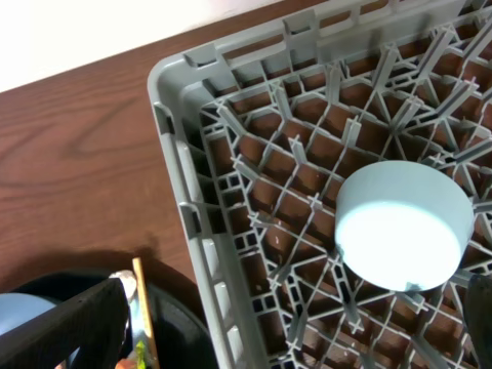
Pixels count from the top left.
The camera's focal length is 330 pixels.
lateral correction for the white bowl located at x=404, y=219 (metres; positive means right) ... 0.080
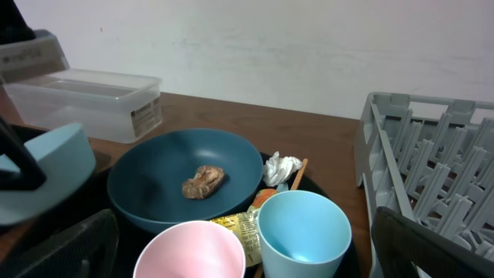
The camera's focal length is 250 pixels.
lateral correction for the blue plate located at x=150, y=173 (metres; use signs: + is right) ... -0.144
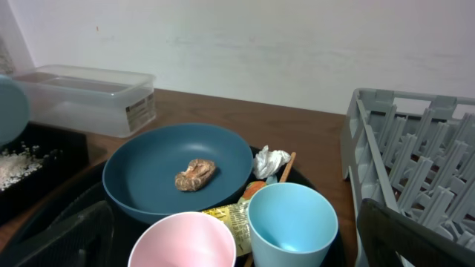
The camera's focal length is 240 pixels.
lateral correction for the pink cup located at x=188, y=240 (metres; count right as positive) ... -0.041
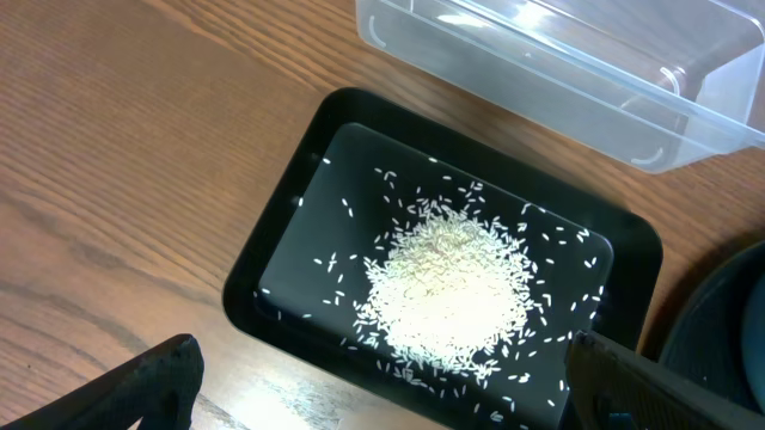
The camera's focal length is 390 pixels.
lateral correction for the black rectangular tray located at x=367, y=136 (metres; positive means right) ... -0.015
